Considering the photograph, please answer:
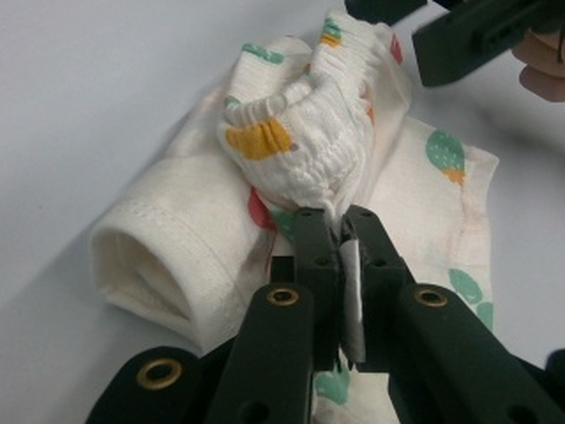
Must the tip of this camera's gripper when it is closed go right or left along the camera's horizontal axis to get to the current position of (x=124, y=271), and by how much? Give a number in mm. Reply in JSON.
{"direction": "left", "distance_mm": 54}

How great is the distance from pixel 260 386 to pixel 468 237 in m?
0.150

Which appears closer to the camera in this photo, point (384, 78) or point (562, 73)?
point (384, 78)

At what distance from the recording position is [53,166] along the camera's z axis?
0.124m

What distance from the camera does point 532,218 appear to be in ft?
0.657

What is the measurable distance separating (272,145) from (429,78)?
3.54 inches

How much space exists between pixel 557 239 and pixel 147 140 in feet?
0.680

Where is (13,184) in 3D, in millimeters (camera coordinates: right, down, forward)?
(-80, -8, 116)

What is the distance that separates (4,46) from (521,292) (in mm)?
231

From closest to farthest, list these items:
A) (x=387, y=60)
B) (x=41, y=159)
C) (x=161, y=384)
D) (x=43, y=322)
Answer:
(x=161, y=384), (x=43, y=322), (x=41, y=159), (x=387, y=60)

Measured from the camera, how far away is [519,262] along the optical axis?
0.576 feet

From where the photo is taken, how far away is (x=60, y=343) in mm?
96

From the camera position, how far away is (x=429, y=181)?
184 millimetres

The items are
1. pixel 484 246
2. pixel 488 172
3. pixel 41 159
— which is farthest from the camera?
pixel 488 172

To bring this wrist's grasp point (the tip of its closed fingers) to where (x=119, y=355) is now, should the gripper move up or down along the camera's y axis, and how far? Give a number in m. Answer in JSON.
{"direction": "down", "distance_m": 0.029}

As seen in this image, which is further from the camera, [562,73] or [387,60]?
[562,73]

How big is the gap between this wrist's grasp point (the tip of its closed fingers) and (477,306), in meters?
0.079

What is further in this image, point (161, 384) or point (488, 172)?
point (488, 172)

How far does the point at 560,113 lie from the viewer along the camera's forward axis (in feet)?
0.974

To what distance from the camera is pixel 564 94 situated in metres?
0.194

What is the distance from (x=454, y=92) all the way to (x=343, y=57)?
0.157 m

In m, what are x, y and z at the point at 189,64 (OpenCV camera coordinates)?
(-0.041, -0.066, 0.174)

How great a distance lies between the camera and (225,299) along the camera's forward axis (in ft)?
0.258

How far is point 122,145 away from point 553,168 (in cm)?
25.5

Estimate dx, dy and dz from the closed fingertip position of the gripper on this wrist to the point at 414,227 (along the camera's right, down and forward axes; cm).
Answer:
(4.2, -0.1, 4.9)

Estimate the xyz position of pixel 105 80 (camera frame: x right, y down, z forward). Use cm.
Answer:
(-6.9, -5.1, 15.1)

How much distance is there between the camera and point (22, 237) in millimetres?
108
